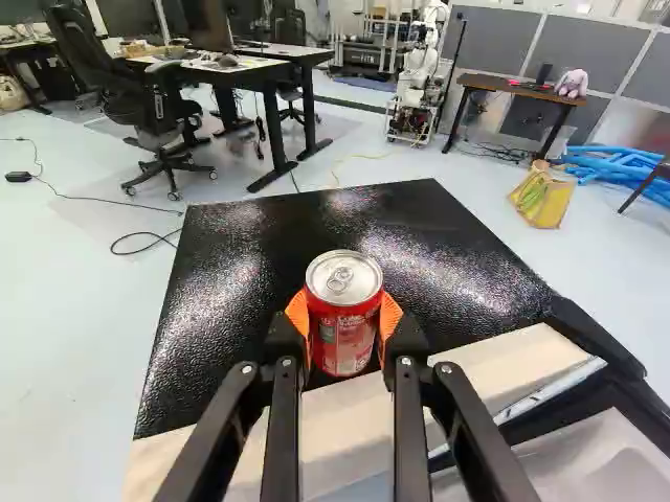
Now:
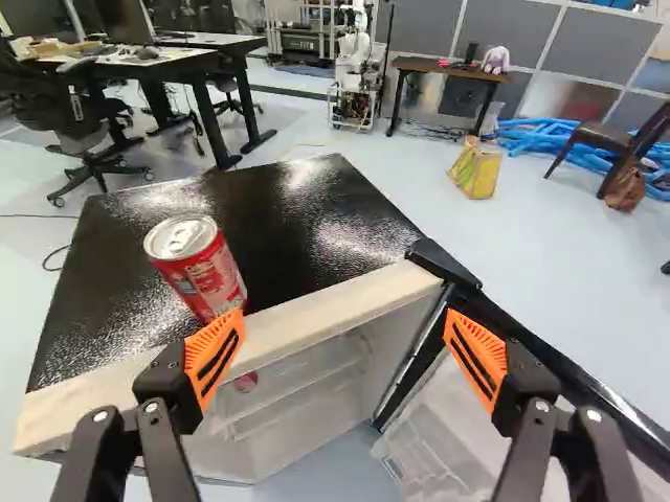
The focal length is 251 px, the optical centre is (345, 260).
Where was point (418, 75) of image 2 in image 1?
[484, 94]
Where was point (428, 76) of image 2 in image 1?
[495, 95]
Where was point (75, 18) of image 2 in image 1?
[163, 22]
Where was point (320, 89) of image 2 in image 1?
[378, 102]
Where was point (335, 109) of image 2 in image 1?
[391, 122]
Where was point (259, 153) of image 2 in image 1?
[314, 161]
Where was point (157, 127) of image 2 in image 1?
[223, 129]
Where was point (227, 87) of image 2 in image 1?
[290, 96]
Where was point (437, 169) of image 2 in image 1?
[496, 192]
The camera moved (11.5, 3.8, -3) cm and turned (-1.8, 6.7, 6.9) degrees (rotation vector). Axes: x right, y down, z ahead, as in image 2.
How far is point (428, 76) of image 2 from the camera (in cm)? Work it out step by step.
Same point in image 1: (495, 95)
Lens distortion: small
With the camera's turn undone = (495, 95) rotated by (1.8, -6.7, -6.9) degrees = (440, 78)
Disparity in x = 440 − 428 = 12 px
Pixels from centre = 440 − 345 = 95 px
Depth = (focal length × move right − pixels from centre × move ahead) ÷ disparity = (251 × 11.5 − 95 × (-3)) ÷ 12 = (2886.5 − (-285)) ÷ 12 = 3171.5 ÷ 12 = 264.3 cm
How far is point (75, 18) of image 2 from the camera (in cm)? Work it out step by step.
Same point in image 1: (163, 22)
Lens distortion: too large to triangulate
Estimated depth ≈ 160.3 cm
